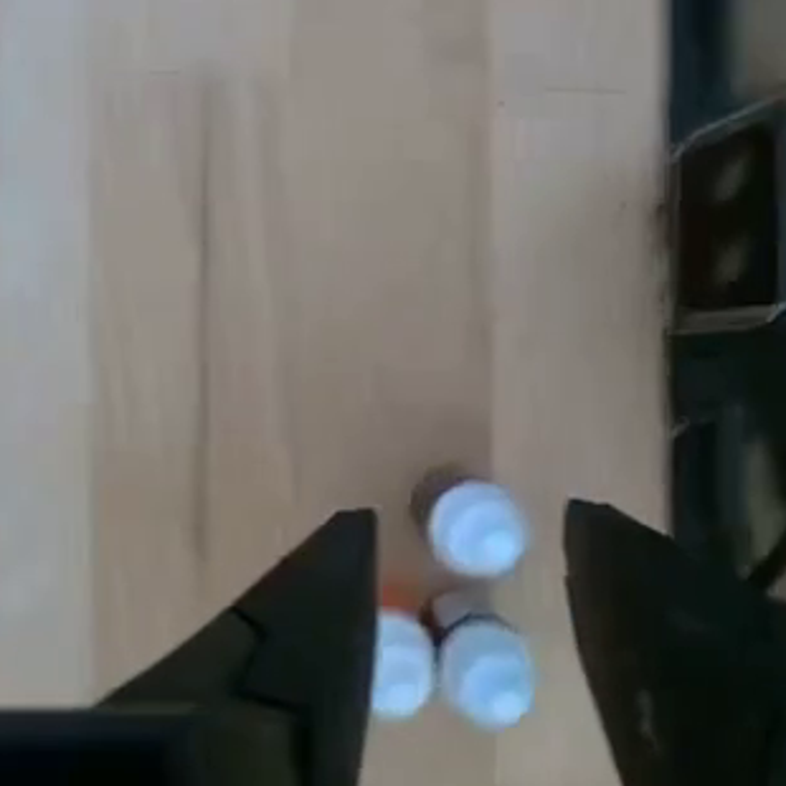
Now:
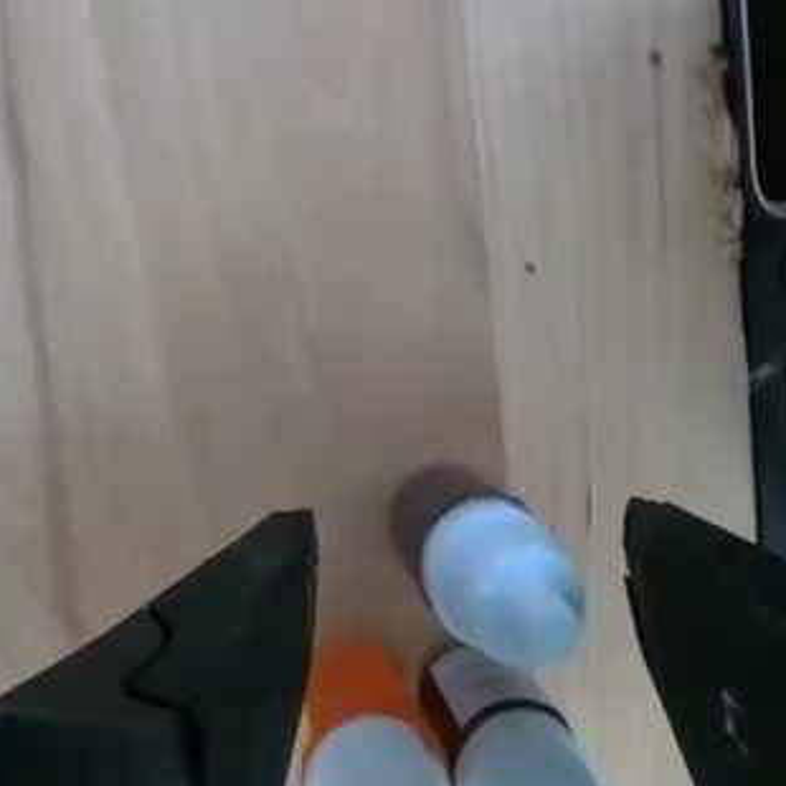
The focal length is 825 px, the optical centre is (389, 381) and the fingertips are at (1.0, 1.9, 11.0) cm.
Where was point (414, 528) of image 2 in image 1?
[425, 504]
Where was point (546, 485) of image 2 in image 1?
[518, 476]
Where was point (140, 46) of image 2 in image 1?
[286, 186]
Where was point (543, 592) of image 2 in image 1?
[505, 543]
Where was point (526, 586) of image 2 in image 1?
[494, 541]
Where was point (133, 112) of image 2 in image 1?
[277, 227]
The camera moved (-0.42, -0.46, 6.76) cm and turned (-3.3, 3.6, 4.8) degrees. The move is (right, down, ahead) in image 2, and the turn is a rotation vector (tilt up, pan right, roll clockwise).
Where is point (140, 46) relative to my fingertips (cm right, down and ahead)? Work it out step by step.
In image 1: (286, 186)
Lens distortion: small
With the camera's turn undone = (286, 186) rotated by (3.3, -3.6, -4.8) degrees = (212, 145)
Parallax in y = 145 - 46 = 99 px
Pixels from centre = 145 - 381 = -236 px
Depth = (focal length * move down - pixels from centre * move ahead) / parallax = (825 * (-0.46) - (-236) * 6.76) / 99 = (-379.5 - (-1595.36)) / 99 = 1215.86 / 99 = 12.3 cm
Right of the camera = (x - centre x) * depth / focal length = (140 - 389) * 12.3 / 825 = -3.7 cm
Down from the camera = (y - centre y) * depth / focal length = (46 - 381) * 12.3 / 825 = -5.0 cm
From the fingertips = (right, down, depth) - fingertips = (-3.7, -5.0, 12.3) - (1.0, 1.9, 11.0) = (-4.7, -6.9, 1.3) cm
Between the fingers? no
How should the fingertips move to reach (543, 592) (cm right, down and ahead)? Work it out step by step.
In image 1: (505, 543)
Lens distortion: small
With the camera's turn undone = (505, 543) rotated by (3.3, -3.6, -4.8) degrees = (463, 485)
Parallax in y = 485 - 592 = -107 px
Pixels from centre = 485 - 381 = 104 px
Depth = (focal length * move down - pixels from centre * move ahead) / parallax = (825 * (-0.46) - 104 * 6.76) / (-107) = (-379.5 - 703.04) / (-107) = -1082.54 / (-107) = 10.1 cm
Right of the camera = (x - centre x) * depth / focal length = (543 - 389) * 10.1 / 825 = 1.9 cm
Down from the camera = (y - centre y) * depth / focal length = (592 - 381) * 10.1 / 825 = 2.6 cm
From the fingertips = (right, down, depth) - fingertips = (1.9, 2.6, 10.1) - (1.0, 1.9, 11.0) = (0.9, 0.7, -0.9) cm
Between the fingers? yes
